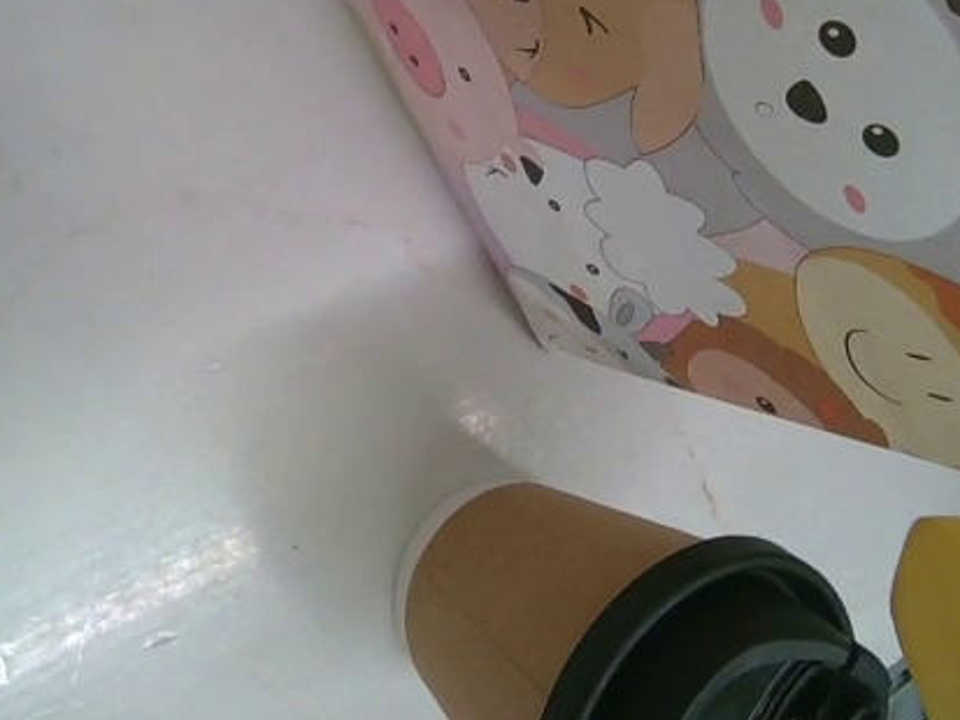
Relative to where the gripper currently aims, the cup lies 1.3 inches to the right and 3.0 inches down.
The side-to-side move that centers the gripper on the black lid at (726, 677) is 2.2 inches to the right.
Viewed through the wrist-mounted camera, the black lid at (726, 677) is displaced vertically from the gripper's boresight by 3.1 inches down.
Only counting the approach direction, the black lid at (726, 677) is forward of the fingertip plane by 1.9 inches.
